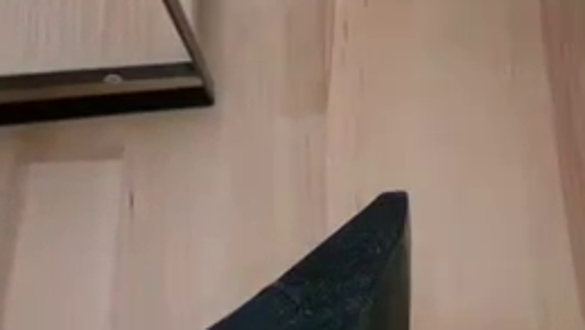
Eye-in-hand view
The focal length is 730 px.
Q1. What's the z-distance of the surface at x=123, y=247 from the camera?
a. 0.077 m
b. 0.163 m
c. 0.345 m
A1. c.

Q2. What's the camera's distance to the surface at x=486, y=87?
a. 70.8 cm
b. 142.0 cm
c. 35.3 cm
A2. c.

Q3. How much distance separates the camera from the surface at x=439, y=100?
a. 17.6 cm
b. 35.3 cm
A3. b.

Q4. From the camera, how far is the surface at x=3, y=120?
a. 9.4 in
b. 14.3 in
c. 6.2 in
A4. b.

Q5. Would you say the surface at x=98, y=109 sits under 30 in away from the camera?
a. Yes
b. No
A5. a.

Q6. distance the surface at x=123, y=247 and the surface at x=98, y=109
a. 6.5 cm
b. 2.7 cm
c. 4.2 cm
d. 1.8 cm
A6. a.

